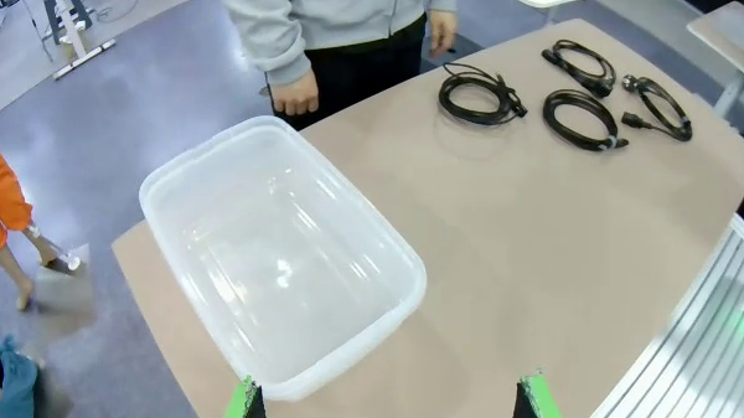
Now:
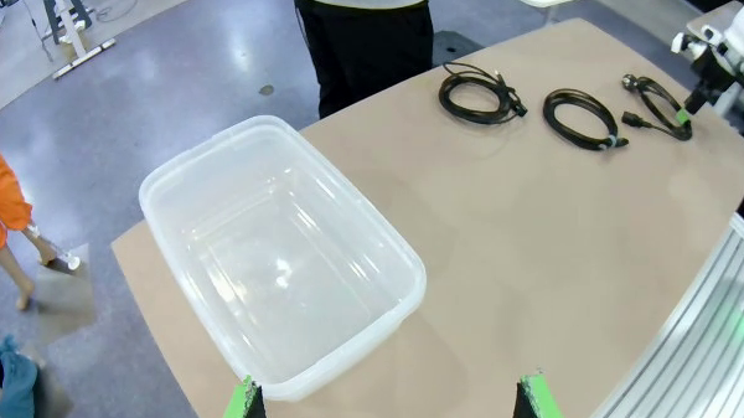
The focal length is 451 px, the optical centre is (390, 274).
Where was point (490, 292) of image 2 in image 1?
[490, 292]
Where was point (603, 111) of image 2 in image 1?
[603, 111]
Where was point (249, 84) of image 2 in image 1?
[249, 85]
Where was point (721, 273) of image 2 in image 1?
[721, 273]
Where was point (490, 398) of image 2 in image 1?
[490, 398]
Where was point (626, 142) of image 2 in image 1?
[626, 142]
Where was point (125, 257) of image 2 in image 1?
[126, 257]
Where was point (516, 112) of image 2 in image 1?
[516, 112]
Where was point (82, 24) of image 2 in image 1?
[82, 24]
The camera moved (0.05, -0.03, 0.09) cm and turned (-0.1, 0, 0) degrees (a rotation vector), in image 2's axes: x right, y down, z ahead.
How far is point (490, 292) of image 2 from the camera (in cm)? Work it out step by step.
Same point in image 1: (490, 292)
Lens distortion: small
With the camera's turn undone = (490, 292) rotated by (0.1, 0, 0) degrees = (490, 291)
Parallax in y = 291 − 292 = -1 px, too small to triangulate
Depth by eye ≈ 56.7 cm
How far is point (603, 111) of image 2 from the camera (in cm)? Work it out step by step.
Same point in image 1: (603, 111)
Lens distortion: too large to triangulate
Depth by eye ≈ 75.9 cm
